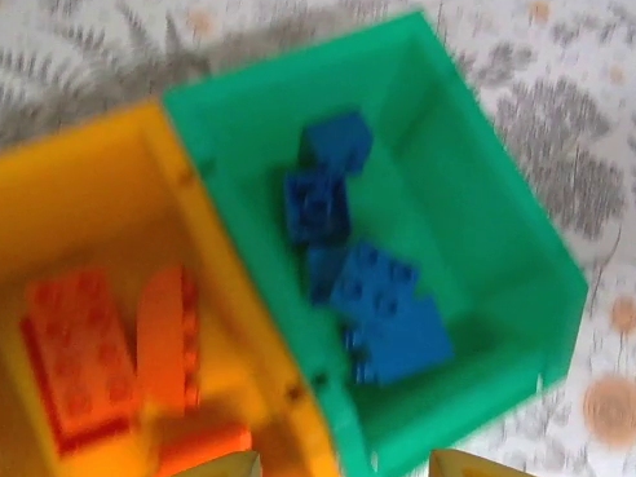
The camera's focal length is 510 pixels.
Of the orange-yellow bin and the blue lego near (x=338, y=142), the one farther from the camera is the blue lego.
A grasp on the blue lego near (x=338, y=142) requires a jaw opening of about 1.3 inches.
